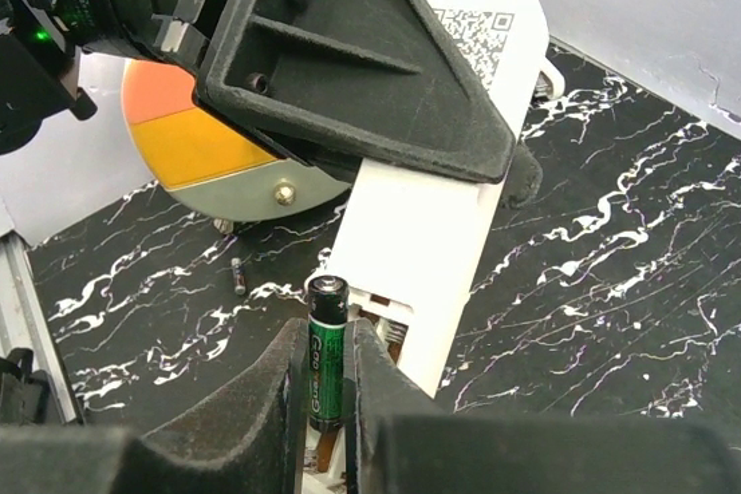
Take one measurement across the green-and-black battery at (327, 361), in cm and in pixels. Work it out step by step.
Physical size ≈ 4.1 cm
Edge pixels: (327, 276), (327, 431)
Size in the image = 431 − 276 = 155 px
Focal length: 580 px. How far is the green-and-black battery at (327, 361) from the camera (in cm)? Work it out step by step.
Distance from the camera = focal length × physical size ÷ size in the image = 580 × 4.1 ÷ 155 = 15.3 cm
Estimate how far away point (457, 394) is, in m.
0.489
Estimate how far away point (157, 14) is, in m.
0.196
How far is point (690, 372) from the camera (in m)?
0.467
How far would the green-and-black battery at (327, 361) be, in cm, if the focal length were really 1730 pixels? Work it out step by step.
Distance from the camera = focal length × physical size ÷ size in the image = 1730 × 4.1 ÷ 155 = 45.8 cm
